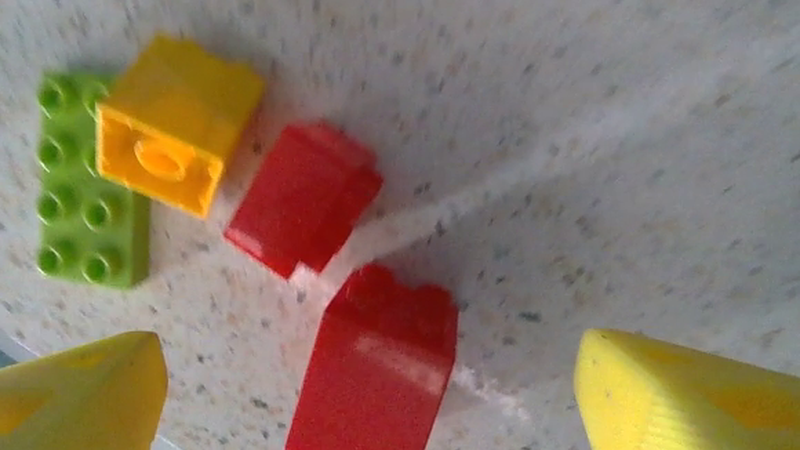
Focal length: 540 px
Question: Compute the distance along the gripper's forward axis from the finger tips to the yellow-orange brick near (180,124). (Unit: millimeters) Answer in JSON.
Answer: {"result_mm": 48}

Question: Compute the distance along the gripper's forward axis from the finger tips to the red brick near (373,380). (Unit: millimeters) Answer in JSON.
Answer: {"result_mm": 19}

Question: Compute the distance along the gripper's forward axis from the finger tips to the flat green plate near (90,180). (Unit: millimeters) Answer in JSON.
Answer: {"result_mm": 69}

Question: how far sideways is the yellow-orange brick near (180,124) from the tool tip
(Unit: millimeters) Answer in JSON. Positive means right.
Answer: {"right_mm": -44}

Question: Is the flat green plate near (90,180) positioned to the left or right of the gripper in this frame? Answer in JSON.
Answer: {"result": "left"}

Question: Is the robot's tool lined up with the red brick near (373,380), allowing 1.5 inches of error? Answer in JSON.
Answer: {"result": true}

